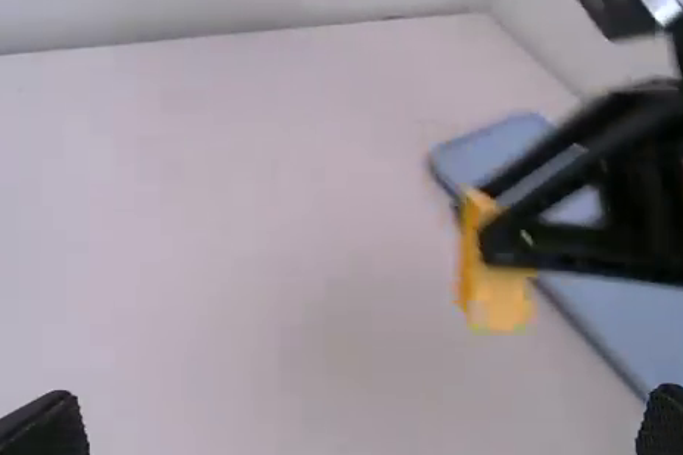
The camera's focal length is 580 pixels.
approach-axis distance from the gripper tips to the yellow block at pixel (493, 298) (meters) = 0.12
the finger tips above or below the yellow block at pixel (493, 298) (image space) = below
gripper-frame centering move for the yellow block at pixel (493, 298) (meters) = right 0.05, down 0.06
